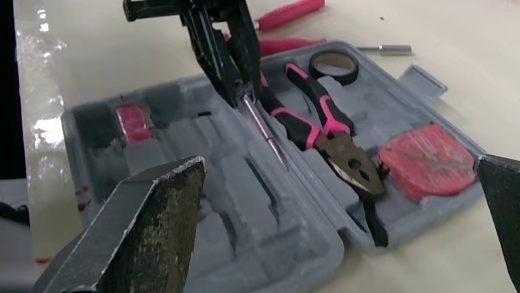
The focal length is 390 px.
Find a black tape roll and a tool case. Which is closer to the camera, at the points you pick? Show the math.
Black tape roll: pixel (339, 59), depth ≈ 35.2 cm
Tool case: pixel (277, 226), depth ≈ 22.7 cm
Depths: 22.7 < 35.2
Closer: tool case
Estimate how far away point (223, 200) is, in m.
0.241
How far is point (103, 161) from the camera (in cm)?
26.4
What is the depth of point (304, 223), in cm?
23.0
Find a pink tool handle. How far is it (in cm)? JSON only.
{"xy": [313, 3], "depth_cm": 45.1}
